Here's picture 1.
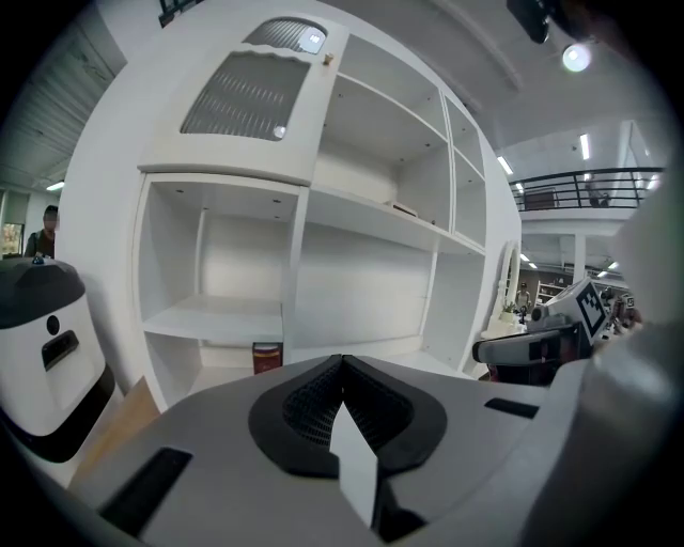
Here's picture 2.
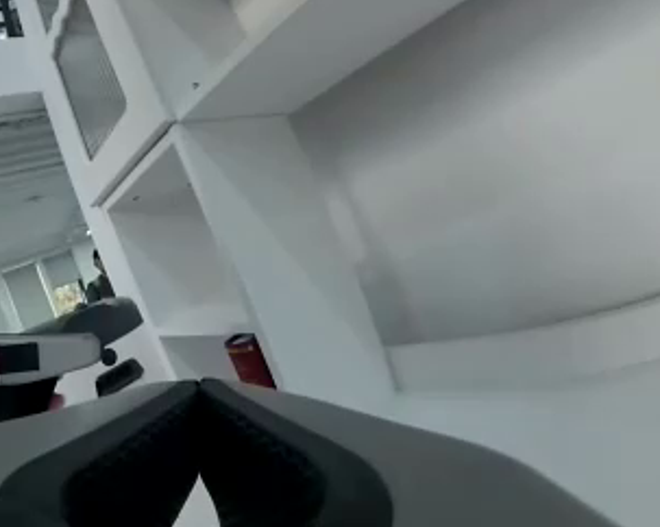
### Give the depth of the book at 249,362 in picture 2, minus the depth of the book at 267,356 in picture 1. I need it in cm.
15.1 centimetres.

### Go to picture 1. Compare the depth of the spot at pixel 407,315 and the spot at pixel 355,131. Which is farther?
The spot at pixel 407,315.

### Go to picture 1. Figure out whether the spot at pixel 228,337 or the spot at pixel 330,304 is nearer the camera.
The spot at pixel 228,337.

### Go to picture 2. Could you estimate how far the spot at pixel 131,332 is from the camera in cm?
Approximately 89.7 centimetres.

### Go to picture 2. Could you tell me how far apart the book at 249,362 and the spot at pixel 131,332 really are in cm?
Approximately 72.9 centimetres.

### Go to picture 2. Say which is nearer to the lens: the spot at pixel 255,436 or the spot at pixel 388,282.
The spot at pixel 255,436.

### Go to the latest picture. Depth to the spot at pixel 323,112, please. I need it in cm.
Approximately 54.4 centimetres.

